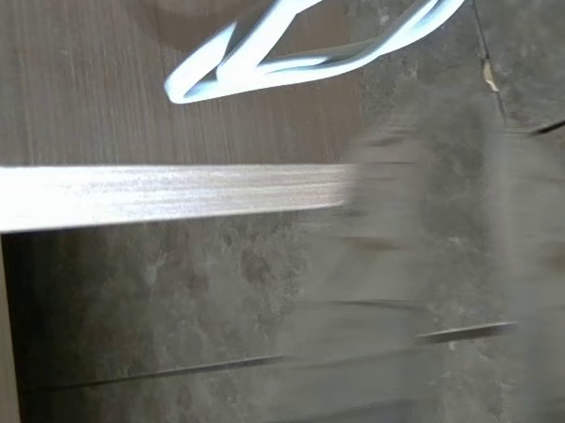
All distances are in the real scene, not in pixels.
- Kindly provide the distance between pixel x=61, y=115 and pixel x=215, y=238.
- 12.5 inches.
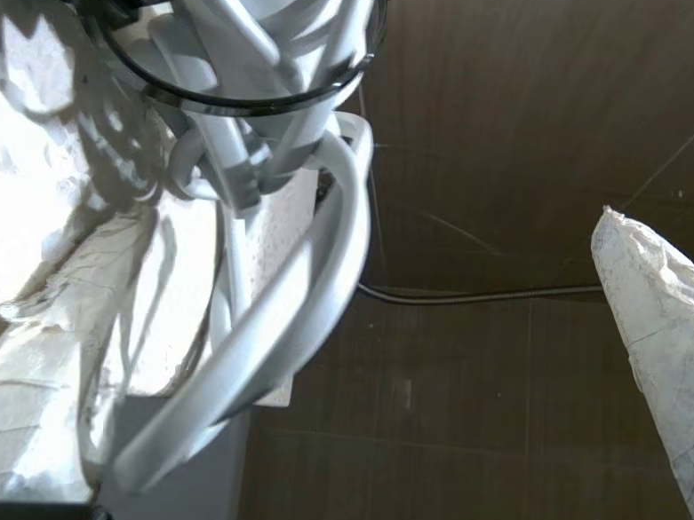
- Kindly provide the distance between pixel x=421, y=493 and pixel x=407, y=191.
- 25.9 inches.
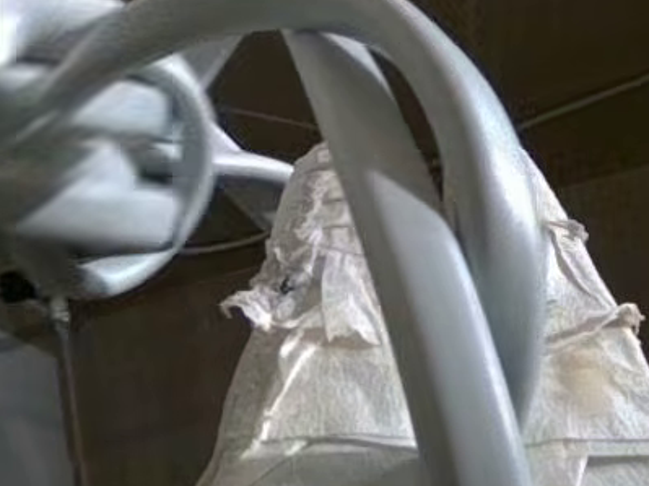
- Kindly provide the distance between pixel x=165, y=454 and pixel x=630, y=93.
- 26.3 inches.
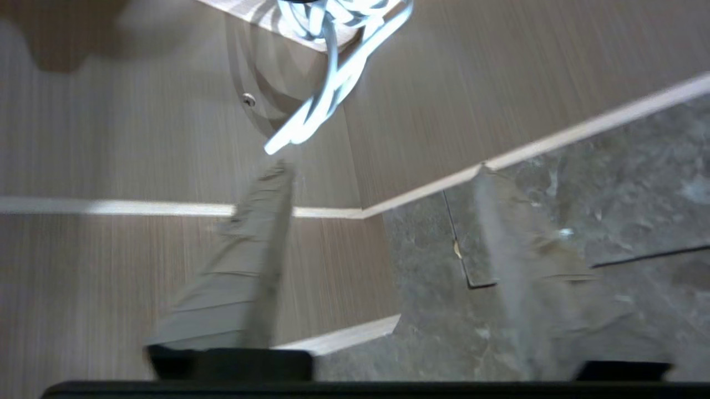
- Kindly provide the distance between pixel x=658, y=203 and pixel x=142, y=328.
- 11.6 inches.
